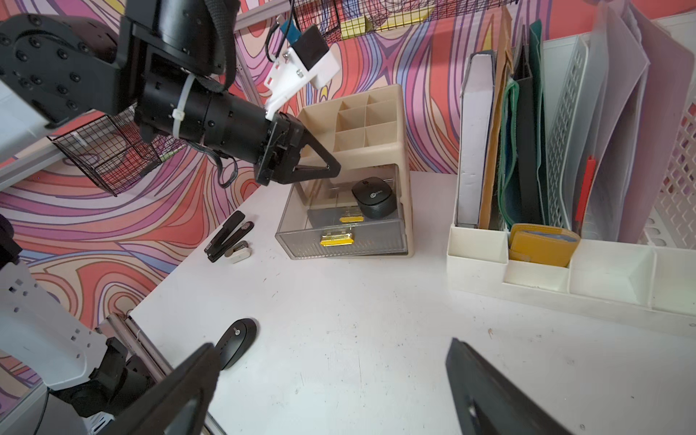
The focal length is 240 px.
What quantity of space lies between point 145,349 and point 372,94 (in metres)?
0.721

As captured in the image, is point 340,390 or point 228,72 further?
point 340,390

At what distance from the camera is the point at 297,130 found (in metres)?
0.259

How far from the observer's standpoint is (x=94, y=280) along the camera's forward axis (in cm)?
62.6

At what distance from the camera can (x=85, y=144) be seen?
547mm

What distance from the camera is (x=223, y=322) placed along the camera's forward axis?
551 millimetres

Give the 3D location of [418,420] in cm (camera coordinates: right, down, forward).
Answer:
(11.6, 26.8, 34.3)

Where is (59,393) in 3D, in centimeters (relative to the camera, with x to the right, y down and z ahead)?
(-42.7, 25.6, 37.5)

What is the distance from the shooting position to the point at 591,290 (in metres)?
0.376

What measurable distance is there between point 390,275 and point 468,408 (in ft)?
1.459

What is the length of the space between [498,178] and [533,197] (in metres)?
0.054

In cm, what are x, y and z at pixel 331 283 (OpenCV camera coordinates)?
(-1.2, 13.9, 54.5)

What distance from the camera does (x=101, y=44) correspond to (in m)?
0.192

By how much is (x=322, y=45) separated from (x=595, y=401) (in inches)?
20.44

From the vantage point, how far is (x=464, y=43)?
0.524 metres

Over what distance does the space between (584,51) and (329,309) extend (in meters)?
0.573

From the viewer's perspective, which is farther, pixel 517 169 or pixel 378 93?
pixel 378 93

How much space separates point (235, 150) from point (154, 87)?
0.264ft

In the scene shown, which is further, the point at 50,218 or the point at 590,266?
the point at 50,218

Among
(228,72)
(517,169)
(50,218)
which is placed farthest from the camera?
(50,218)

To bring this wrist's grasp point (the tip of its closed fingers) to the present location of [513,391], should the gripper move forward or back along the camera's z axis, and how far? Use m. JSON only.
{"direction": "back", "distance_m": 0.028}

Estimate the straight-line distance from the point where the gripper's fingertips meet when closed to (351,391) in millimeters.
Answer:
362

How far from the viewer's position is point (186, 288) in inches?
26.10

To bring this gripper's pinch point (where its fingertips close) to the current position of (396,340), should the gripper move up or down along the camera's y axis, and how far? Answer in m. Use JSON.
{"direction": "down", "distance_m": 0.151}

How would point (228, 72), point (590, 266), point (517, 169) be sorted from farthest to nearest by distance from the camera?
point (590, 266)
point (517, 169)
point (228, 72)

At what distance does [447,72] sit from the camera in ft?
1.872

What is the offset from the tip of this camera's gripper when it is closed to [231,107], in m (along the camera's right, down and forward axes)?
(-0.106, -0.153, 0.148)
